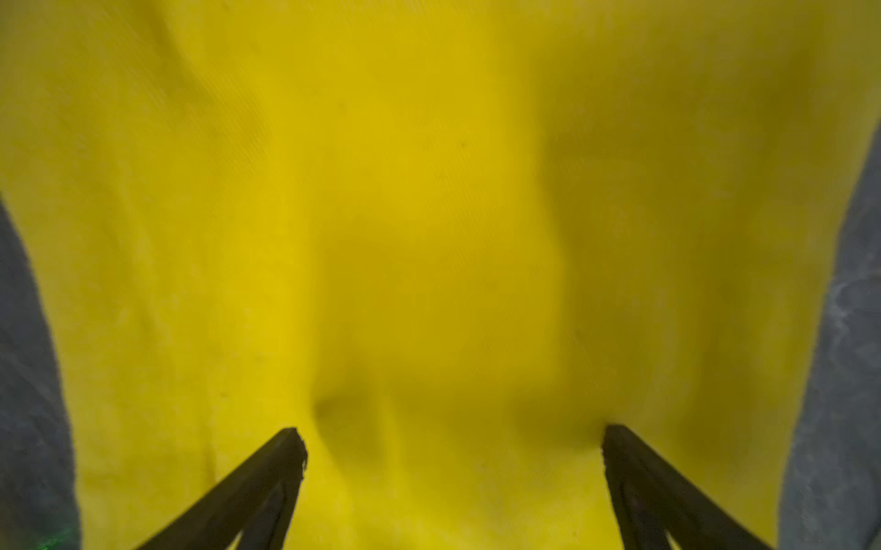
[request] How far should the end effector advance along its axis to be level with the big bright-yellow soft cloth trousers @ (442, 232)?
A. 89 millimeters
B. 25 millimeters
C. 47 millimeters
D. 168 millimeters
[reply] B.
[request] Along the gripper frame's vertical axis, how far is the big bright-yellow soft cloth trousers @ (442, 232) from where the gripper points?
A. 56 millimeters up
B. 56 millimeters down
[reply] A.
